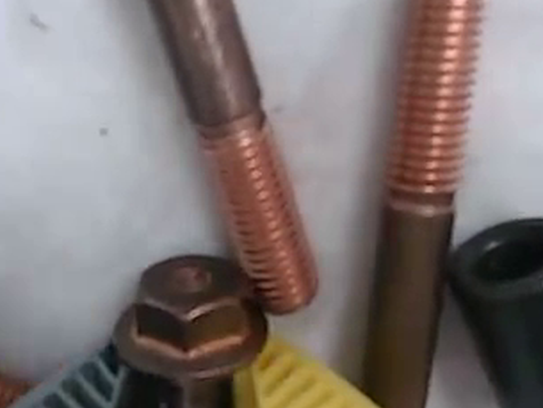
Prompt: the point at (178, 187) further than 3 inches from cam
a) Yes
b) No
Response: a

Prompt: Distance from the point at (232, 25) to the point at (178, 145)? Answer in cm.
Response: 2.2 centimetres

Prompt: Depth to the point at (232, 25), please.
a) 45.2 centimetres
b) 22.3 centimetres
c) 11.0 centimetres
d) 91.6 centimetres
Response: c

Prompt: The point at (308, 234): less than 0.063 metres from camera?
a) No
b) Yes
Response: a

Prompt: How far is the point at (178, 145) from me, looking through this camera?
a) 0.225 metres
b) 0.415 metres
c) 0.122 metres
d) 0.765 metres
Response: c

